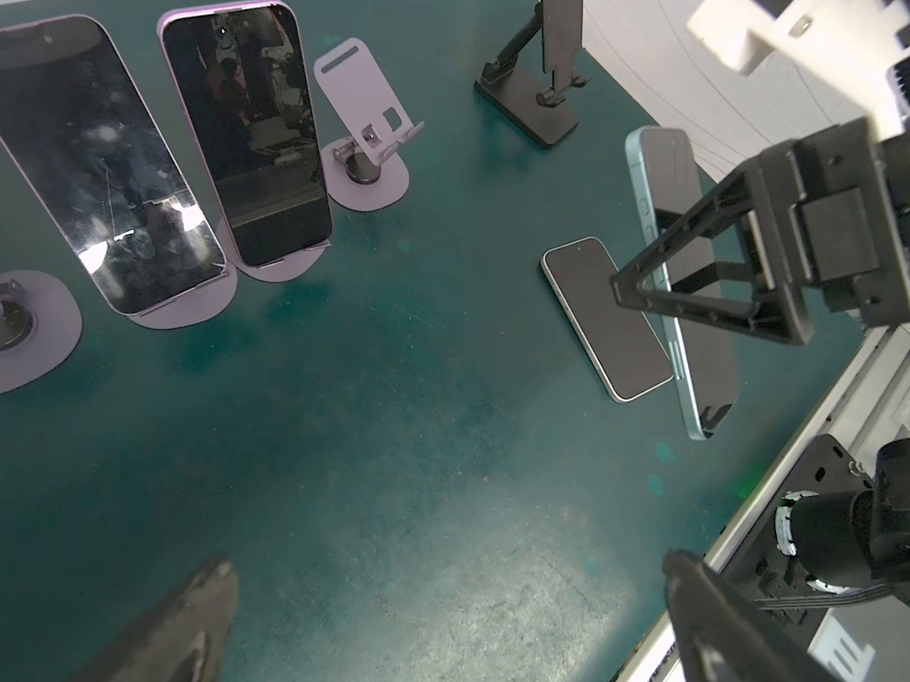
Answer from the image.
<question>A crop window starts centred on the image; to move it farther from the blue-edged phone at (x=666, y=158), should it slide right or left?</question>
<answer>left</answer>
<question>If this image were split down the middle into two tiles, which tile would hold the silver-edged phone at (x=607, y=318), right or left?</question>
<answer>right</answer>
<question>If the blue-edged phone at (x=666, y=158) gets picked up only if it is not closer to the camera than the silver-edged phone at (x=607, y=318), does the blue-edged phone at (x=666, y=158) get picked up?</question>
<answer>no</answer>
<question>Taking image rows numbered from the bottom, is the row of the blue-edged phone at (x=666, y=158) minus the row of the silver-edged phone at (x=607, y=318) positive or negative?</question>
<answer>positive</answer>
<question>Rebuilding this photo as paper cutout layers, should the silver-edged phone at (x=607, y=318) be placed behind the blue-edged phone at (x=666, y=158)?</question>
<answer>yes</answer>
